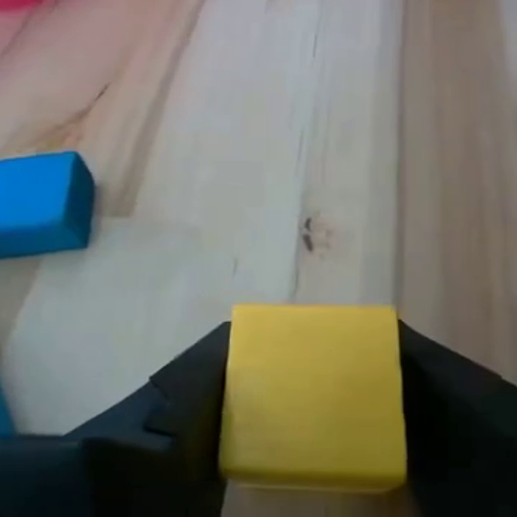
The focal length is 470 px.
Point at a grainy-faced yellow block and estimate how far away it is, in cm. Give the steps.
Pixel: (312, 422)
Endpoints: (313, 306), (313, 487)
Size in the image = 487 − 306 = 181 px
Actual size ≈ 3.0 cm
Depth = focal length × actual size / size in the image = 470 × 3.0 / 181 = 7.8 cm
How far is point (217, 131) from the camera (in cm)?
12.0
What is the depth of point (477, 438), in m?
0.065
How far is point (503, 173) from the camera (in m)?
0.110
